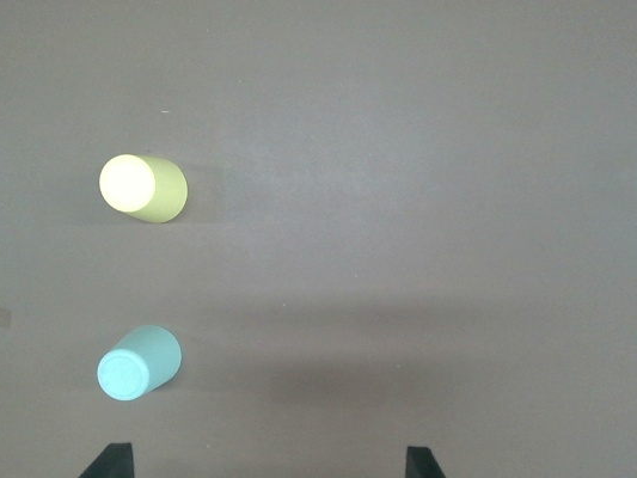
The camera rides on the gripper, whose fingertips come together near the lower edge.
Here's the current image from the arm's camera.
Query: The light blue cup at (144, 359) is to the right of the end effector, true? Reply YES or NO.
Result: NO
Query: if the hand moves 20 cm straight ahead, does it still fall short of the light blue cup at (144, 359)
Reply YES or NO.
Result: YES
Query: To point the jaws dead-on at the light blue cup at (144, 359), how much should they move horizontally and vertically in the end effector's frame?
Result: 15.5 cm to the left and 5.0 cm down
